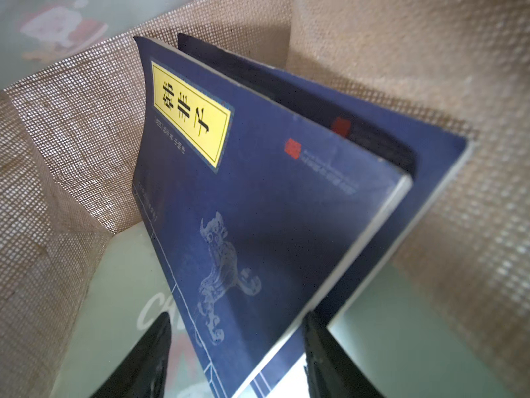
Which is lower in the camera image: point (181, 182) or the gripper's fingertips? the gripper's fingertips
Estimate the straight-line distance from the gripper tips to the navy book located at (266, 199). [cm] 5.1
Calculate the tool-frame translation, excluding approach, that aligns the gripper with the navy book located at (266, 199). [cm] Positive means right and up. (1.3, 4.2)
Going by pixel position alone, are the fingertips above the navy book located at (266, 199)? no
